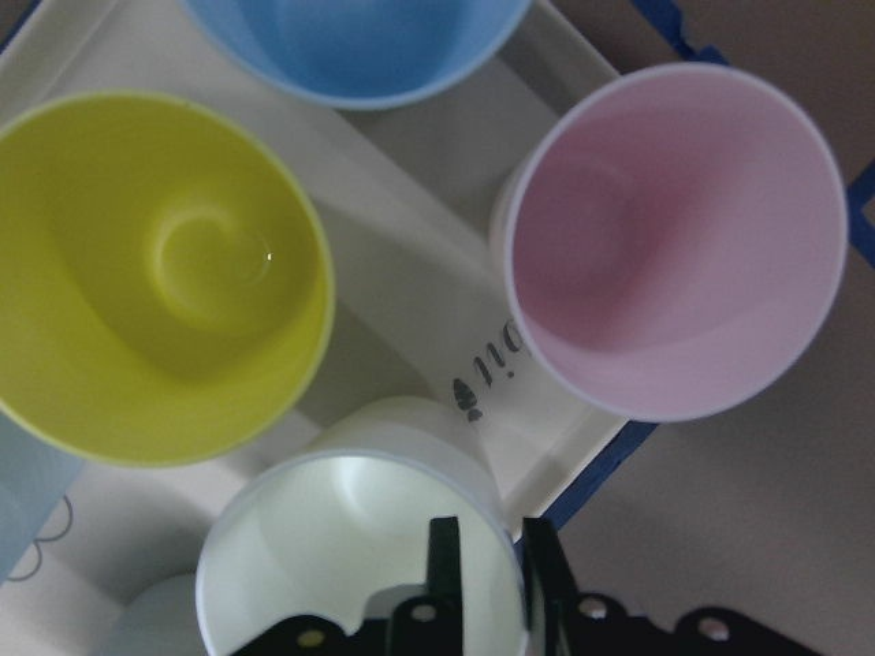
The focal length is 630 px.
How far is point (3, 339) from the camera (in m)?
0.14
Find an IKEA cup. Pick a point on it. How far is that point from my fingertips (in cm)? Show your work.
Where the fingertips would meet: at (490, 557), depth ≈ 16.0 cm
IKEA cup: at (168, 279), depth ≈ 20.4 cm
Forward = object depth − fingertip depth = 20.4 − 16.0 = 4.4 cm
Right of the fingertips ≈ -10.0 cm
Down from the fingertips ≈ -7.4 cm
Distance = √(forward² + right² + down²) = √(4.4² + (-10.0)² + (-7.4)²) = 13.2 cm
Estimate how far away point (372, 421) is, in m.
0.18
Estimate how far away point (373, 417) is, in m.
0.19
